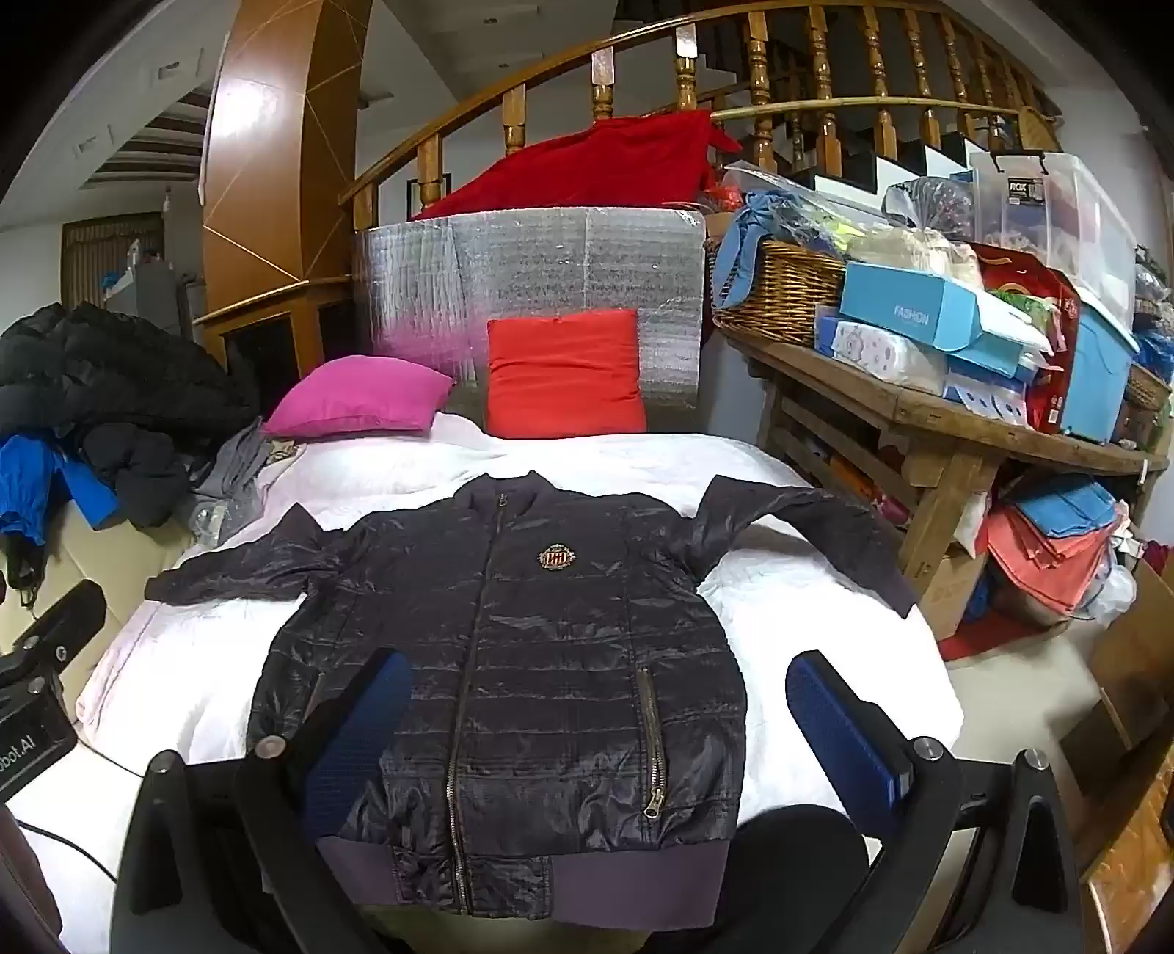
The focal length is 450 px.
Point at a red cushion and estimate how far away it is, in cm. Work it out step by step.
Position in the image: (564, 376)
Endpoints: (489, 379), (638, 370)
Apparent size = √((638 − 489)² + (379 − 370)²) = 149 px
Actual size ≈ 39.1 cm
Depth = focal length × actual size / apparent size = 450 × 39.1 / 149 = 118.1 cm
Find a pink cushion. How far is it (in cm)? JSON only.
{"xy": [356, 392], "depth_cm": 81.9}
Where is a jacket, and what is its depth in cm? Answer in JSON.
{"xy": [560, 773], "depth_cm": 33.7}
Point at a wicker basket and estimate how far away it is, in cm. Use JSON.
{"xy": [797, 279], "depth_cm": 75.2}
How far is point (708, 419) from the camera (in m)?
1.373
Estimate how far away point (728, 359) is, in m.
1.271
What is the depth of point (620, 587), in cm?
52.6
